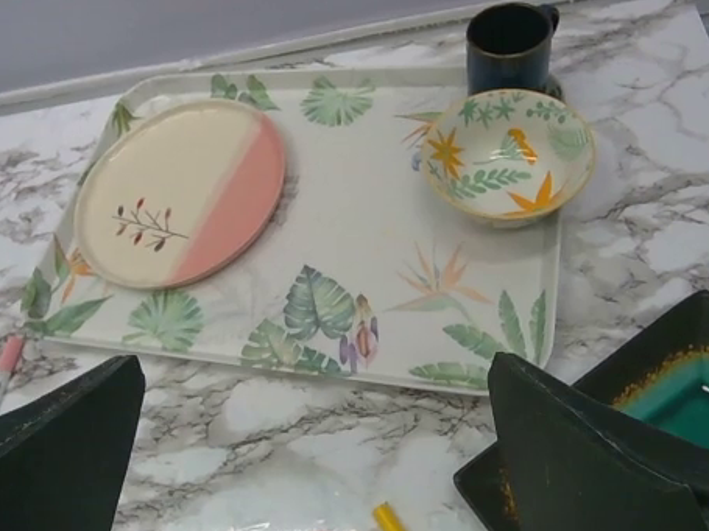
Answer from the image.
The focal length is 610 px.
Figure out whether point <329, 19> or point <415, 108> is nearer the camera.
Point <415, 108>.
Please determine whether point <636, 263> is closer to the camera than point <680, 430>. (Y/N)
N.
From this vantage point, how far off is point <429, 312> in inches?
18.0 inches.
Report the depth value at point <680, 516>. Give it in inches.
2.6 inches.
